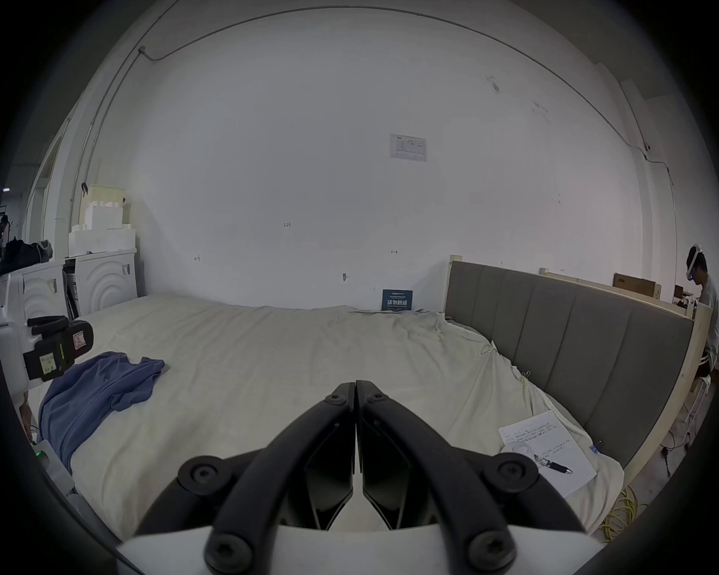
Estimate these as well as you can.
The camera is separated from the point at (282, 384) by 48 cm.
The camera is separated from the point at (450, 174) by 112 cm.
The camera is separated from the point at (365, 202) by 114 cm.
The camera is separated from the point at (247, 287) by 120 cm.
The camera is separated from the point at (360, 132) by 106 cm.
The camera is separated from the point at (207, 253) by 115 cm.
